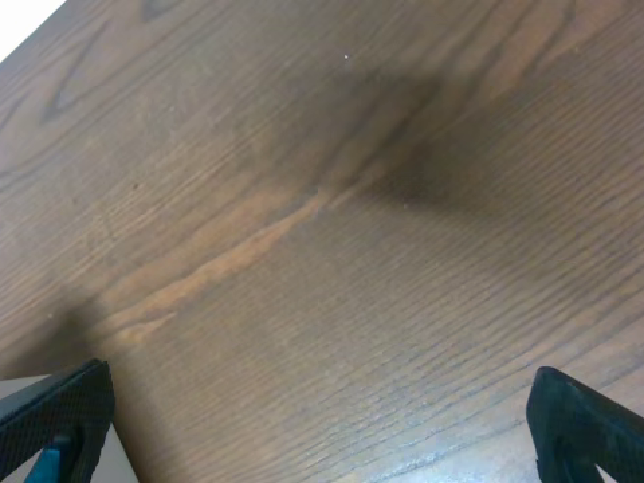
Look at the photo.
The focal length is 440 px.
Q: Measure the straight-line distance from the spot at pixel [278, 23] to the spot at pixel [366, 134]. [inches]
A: About 4.8 inches.
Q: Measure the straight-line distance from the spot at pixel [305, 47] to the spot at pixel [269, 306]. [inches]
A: About 7.5 inches.
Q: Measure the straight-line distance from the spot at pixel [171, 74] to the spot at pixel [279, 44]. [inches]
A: About 4.0 inches.
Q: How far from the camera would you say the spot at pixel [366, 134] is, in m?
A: About 0.293 meters.
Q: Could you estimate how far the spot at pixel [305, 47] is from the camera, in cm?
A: About 32.1 centimeters.
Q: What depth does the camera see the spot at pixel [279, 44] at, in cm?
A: About 32.9 centimeters.
